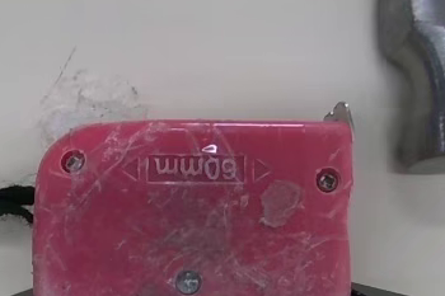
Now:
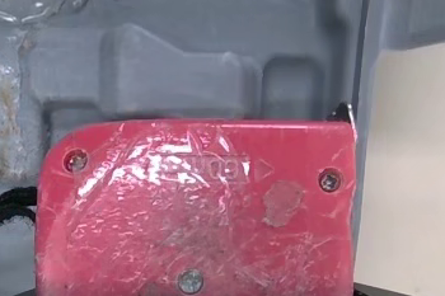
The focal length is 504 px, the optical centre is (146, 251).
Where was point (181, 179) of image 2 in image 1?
moved
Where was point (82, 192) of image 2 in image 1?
moved
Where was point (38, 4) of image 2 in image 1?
out of view
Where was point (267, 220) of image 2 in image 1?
moved
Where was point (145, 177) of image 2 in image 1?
moved
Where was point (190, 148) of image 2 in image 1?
moved
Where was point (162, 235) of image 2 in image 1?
moved
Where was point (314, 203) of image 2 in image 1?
moved
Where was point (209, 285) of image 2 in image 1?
moved
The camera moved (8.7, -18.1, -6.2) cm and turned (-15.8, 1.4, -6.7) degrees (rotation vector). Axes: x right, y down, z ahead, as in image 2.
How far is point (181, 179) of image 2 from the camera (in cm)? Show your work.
Same point in image 1: it moved, so can't triangulate
Depth ~ 8.9 cm
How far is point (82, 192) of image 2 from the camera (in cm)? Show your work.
Same point in image 1: it moved, so can't triangulate
Depth ~ 9.0 cm
